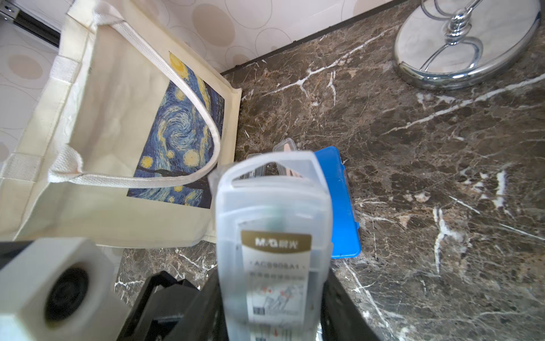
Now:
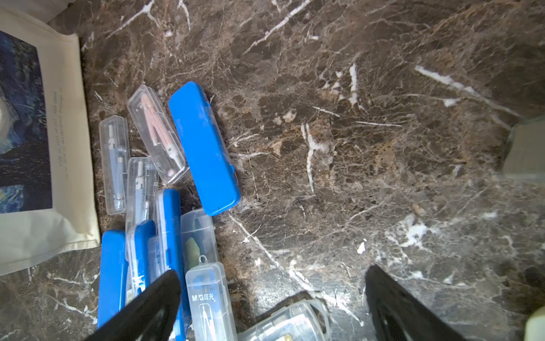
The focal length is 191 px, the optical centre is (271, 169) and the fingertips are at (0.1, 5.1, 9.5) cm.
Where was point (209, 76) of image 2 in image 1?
[345, 143]
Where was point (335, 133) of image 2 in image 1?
[472, 227]
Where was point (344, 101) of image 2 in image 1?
[487, 201]
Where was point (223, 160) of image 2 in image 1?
[352, 217]
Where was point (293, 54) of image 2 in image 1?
[434, 146]
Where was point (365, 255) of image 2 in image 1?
out of view
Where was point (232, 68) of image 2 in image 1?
[369, 143]
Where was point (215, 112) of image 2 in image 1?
[346, 174]
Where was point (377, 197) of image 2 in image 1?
[519, 305]
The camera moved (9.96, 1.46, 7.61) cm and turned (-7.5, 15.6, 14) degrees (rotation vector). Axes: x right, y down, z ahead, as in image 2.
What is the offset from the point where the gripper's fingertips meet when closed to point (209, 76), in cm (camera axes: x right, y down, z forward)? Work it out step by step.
Same point in image 1: (345, 143)
Lens distortion: small
Corrected for the turn = (345, 143) rotated by (7.5, -15.6, -14) degrees = (280, 109)
Parallax in x = 280 - 209 = 71 px
Pixels from centre = 280 - 271 = 9 px
Depth = (focal length * move right - pixels from centre * move ahead) / parallax = (191 * 9.96 - 9 * 7.61) / 71 = (1902.36 - 68.49) / 71 = 1833.87 / 71 = 25.8 cm
Right of the camera ~ -8.4 cm
Down from the camera ~ -11.7 cm
Offset = (right, down, depth) - fingertips = (-8.4, -11.7, 25.8) - (0.1, 5.1, 9.5) = (-8.5, -16.8, 16.3) cm
Between the fingers? no
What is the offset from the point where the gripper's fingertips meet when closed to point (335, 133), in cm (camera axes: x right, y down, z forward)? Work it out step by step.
Same point in image 1: (472, 227)
Lens distortion: small
Corrected for the turn = (472, 227) rotated by (7.5, -15.6, -14) degrees = (387, 158)
Parallax in x = 387 - 335 = 52 px
Pixels from centre = 387 - 271 = 116 px
Depth = (focal length * move right - pixels from centre * move ahead) / parallax = (191 * 9.96 - 116 * 7.61) / 52 = (1902.36 - 882.76) / 52 = 1019.6 / 52 = 19.6 cm
Right of the camera ~ 6.6 cm
Down from the camera ~ -3.4 cm
Offset = (right, down, depth) - fingertips = (6.6, -3.4, 19.6) - (0.1, 5.1, 9.5) = (6.5, -8.5, 10.1) cm
Between the fingers? no
